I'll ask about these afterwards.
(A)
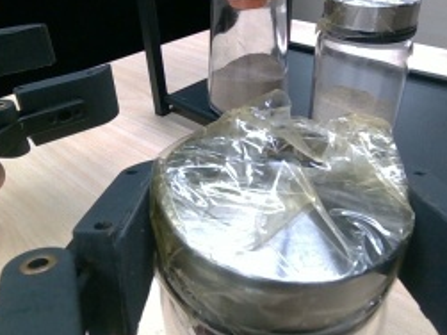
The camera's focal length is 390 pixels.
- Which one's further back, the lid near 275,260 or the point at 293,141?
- the point at 293,141
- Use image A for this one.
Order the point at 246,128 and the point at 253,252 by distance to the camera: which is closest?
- the point at 253,252
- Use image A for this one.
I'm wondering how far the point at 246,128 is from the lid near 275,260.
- around 1.6 inches
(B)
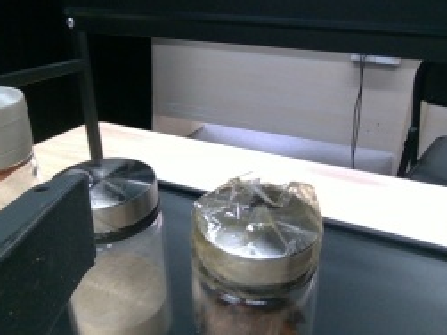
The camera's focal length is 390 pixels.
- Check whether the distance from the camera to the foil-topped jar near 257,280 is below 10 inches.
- yes
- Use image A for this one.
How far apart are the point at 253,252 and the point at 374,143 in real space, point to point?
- around 1.8 inches
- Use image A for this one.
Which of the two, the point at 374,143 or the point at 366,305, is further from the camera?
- the point at 374,143
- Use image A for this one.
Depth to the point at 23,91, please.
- around 5.4 inches
